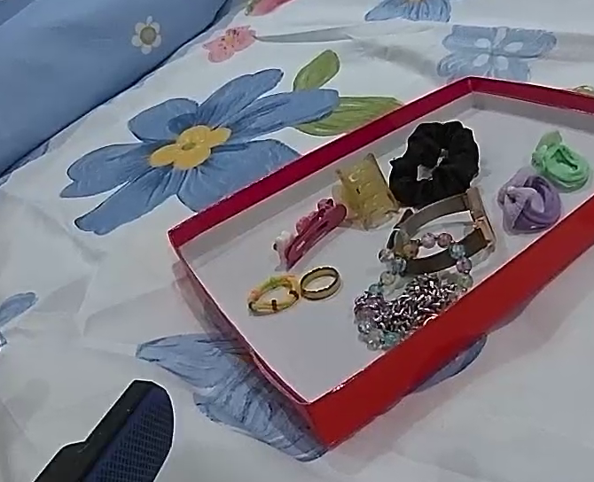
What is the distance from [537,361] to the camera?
0.213 m

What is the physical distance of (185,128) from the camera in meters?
0.568

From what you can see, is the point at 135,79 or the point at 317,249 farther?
the point at 135,79

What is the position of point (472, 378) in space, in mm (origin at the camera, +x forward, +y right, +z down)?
(217, 73, 59)

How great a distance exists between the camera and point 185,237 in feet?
1.255

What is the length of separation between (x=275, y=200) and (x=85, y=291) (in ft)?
0.501

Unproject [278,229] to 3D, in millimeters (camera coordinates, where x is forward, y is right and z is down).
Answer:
(374, -12, -8)

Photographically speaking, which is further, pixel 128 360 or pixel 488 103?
pixel 488 103

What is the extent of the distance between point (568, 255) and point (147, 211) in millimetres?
335

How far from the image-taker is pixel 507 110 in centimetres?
41.7

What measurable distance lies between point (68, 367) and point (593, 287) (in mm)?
261

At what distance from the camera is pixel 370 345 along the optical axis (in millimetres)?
256

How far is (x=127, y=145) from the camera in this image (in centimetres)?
57.8

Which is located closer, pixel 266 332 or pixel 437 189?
pixel 266 332

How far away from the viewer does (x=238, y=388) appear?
0.261 m

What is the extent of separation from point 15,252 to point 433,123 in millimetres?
372

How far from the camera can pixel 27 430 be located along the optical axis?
0.221 metres

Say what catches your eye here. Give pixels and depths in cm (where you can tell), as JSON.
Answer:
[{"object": "black scrunchie", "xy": [434, 150], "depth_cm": 37.3}, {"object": "watch", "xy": [439, 229]}, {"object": "red box lid", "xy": [386, 386], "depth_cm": 21.4}, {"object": "beaded bracelet", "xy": [403, 313]}, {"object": "gold ring", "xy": [319, 283]}]
